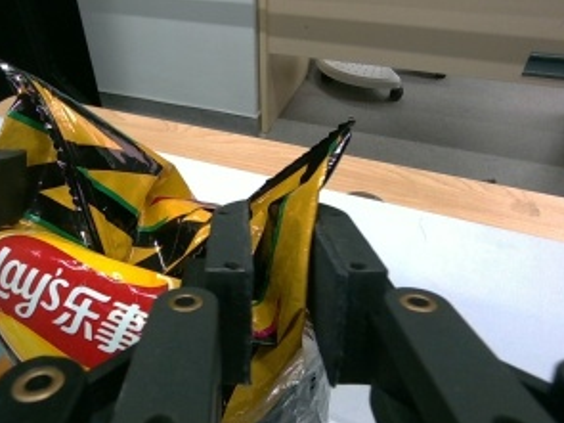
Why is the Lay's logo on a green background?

It isn't; the Lay's logo is on a red background.

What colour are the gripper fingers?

Black

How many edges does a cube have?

A cube has 12 edges.

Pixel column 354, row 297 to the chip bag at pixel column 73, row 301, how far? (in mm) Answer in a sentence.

The estimated distance from the chip bag at pixel column 73, row 301 to pixel column 354, row 297 is 58 mm.

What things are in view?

A Lay's bag, black gripper fingers, a white surface with a wood-look edge, pale panels, a grey floor and part of a wheeled base.

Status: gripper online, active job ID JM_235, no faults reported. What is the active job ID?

JM_235

